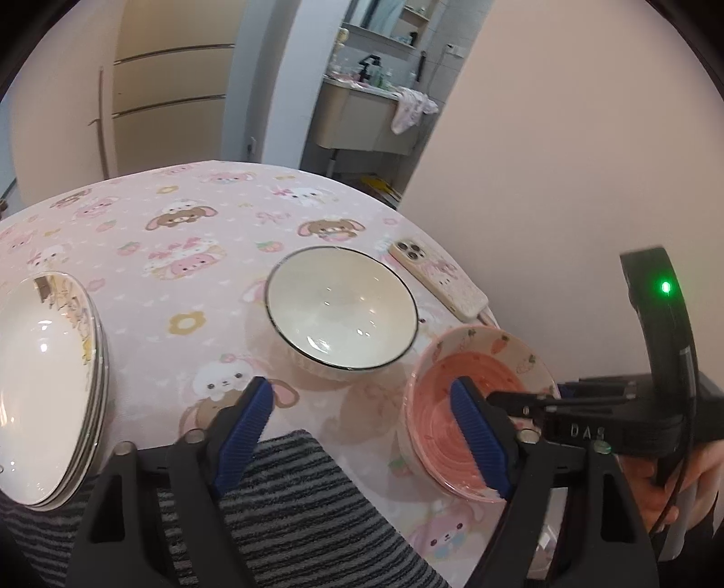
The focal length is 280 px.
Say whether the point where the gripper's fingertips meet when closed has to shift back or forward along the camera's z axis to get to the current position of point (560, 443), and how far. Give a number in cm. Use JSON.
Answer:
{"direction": "back", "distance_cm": 3.1}

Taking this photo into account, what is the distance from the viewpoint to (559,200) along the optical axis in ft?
1.118

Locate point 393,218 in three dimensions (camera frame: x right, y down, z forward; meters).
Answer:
(0.053, -0.141, 0.439)

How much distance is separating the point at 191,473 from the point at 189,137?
1.350 metres

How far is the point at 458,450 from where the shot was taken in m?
0.180

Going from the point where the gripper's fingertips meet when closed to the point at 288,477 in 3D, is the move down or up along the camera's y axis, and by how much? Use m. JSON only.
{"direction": "down", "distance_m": 0.073}

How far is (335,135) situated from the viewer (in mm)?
1390

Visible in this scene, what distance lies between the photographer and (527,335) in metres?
0.456

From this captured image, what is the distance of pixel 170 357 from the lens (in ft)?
0.621

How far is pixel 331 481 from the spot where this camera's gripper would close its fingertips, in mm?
81

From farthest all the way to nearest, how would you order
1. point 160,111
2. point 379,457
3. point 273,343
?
point 160,111 > point 273,343 > point 379,457

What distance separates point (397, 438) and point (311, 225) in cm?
28.2

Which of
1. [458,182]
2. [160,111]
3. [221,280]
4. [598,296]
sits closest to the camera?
[221,280]

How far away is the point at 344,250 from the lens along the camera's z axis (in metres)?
0.243

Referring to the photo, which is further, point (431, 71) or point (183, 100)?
point (431, 71)

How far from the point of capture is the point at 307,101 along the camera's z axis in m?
1.135

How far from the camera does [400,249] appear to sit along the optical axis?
36.0 cm

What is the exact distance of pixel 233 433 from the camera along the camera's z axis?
7.4 centimetres

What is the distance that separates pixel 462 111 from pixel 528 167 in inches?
7.01

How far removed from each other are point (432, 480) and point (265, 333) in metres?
0.179

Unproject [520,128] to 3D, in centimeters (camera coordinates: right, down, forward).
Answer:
(27.1, -30.2, 34.6)

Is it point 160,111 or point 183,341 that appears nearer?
point 183,341

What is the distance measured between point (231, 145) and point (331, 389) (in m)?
1.861

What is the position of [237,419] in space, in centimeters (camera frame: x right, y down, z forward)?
(-4.1, 3.8, 8.0)

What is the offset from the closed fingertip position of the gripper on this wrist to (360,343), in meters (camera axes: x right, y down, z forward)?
(-0.001, 0.001, 0.130)

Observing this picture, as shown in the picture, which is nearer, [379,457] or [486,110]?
[379,457]

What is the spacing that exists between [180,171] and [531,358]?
0.558 meters
